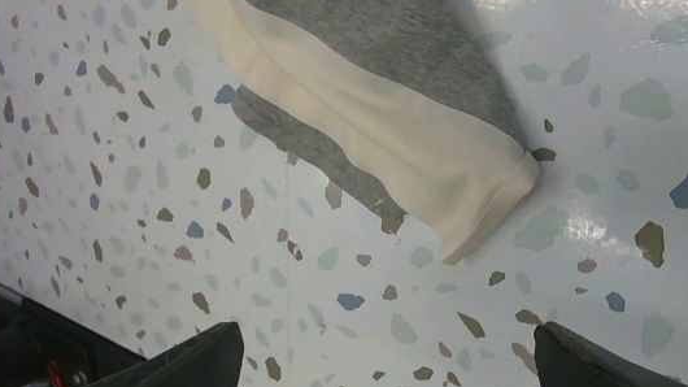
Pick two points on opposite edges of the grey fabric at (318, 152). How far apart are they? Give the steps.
Real span ≈ 10.9 cm
Opposite edges: (239, 98), (404, 211)
Apparent span = √((404 - 239)² + (211 - 98)²) = 200 px
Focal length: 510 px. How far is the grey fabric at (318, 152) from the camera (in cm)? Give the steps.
Distance from the camera = focal length × real span / apparent span = 510 × 10.9 / 200 = 27.8 cm
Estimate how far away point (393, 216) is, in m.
0.272
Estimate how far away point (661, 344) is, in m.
0.225
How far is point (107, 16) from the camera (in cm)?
34.1
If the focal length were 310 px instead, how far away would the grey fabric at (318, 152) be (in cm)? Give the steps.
Distance from the camera = focal length × real span / apparent span = 310 × 10.9 / 200 = 16.9 cm
